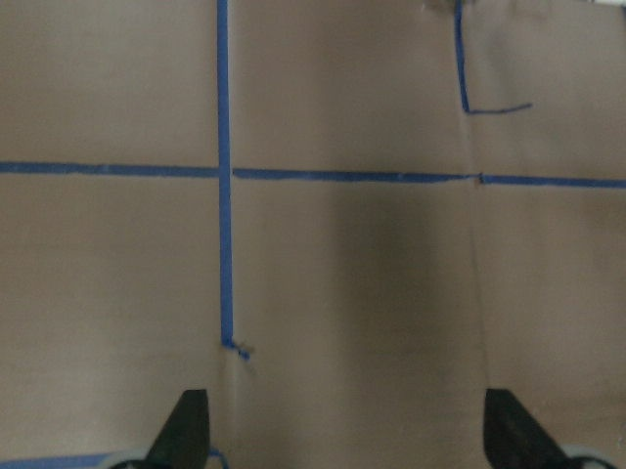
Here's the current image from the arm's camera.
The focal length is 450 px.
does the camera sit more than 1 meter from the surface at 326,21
no
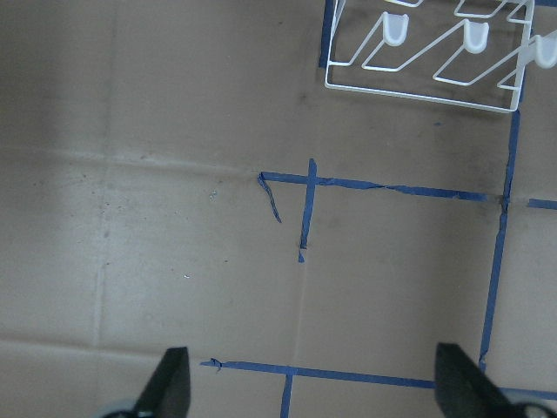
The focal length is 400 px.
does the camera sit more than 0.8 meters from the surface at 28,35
no
